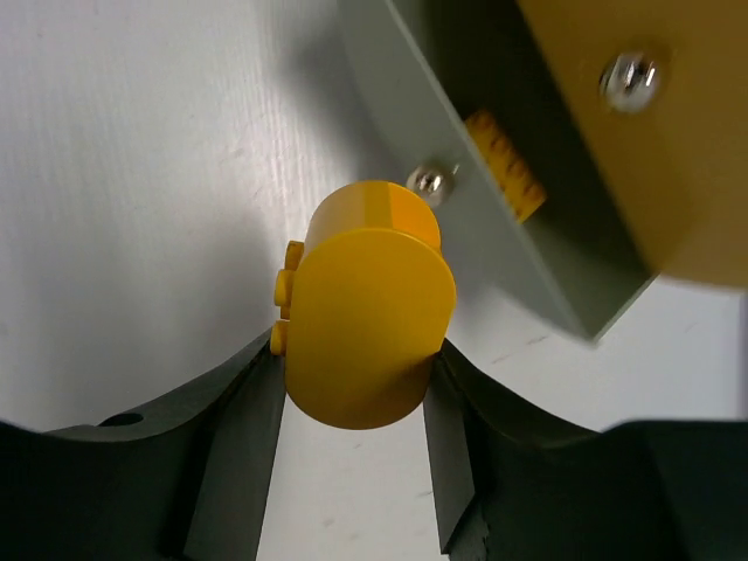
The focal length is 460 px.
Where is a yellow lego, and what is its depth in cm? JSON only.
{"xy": [365, 310], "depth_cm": 11.2}
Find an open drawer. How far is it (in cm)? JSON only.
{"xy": [403, 88], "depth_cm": 19.9}
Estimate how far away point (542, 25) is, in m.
0.189
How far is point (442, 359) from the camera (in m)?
0.114
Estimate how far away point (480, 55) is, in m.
0.282
